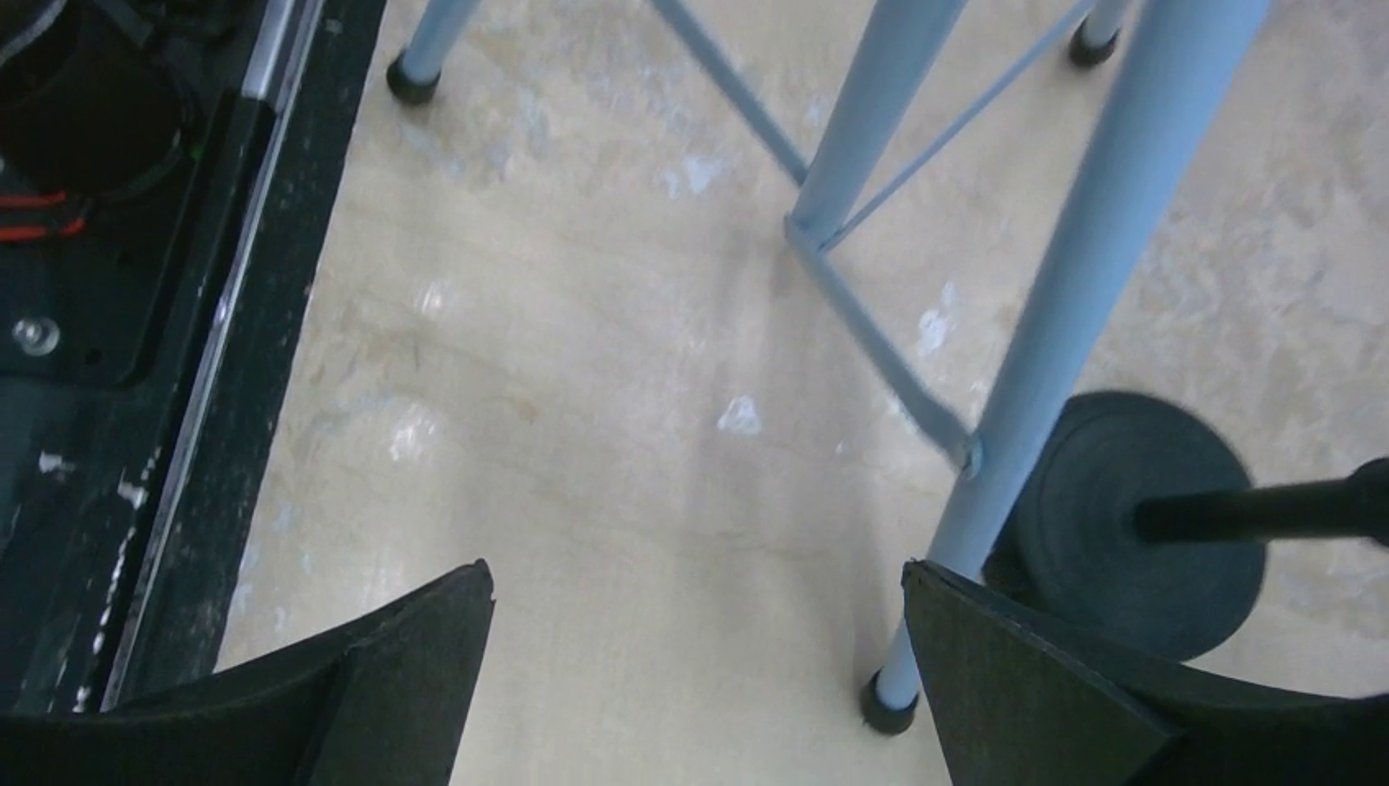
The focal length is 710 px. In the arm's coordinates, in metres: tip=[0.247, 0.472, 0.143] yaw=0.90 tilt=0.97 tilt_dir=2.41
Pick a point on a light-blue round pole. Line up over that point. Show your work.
Light-blue round pole: pixel (1193, 33)
Spot straight below the gripper: (666, 574)
Offset right in the image ≈ 0.059 m
Offset up in the image ≈ 0.067 m
Image right, in the arm's axes = (cos(yaw), sin(yaw)) = (cos(0.90), sin(0.90)) = (0.622, 0.783)
Image up, in the arm's axes = (-sin(yaw), cos(yaw)) = (-0.783, 0.622)
Move = offset right × image right + offset up × image up = 0.059 × (0.622, 0.783) + 0.067 × (-0.783, 0.622) = (-0.016, 0.088) m
Goal = tip + move = (0.247, 0.472) + (-0.016, 0.088) = (0.231, 0.560) m
Distance to move = √((-0.016)² + 0.088²) = 0.089 m
Already lined up (within 0.02 m)? 0.089 ≥ 0.02, so no
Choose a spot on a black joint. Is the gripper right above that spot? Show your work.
Black joint: pixel (890, 721)
Spot straight below the gripper: (666, 574)
Offset right in the image ≈ 0.079 m
Offset up in the image ≈ -0.052 m
Image right, in the arm's axes = (cos(yaw), sin(yaw)) = (cos(0.90), sin(0.90)) = (0.622, 0.783)
Image up, in the arm's axes = (-sin(yaw), cos(yaw)) = (-0.783, 0.622)
Move = offset right × image right + offset up × image up = 0.079 × (0.622, 0.783) + (-0.052) × (-0.783, 0.622) = (0.090, 0.030) m
Goal = tip + move = (0.247, 0.472) + (0.090, 0.030) = (0.337, 0.502) m
Distance to move = √(0.090² + 0.030²) = 0.095 m
Lined up (within 0.02 m)? 0.095 ≥ 0.02, so no
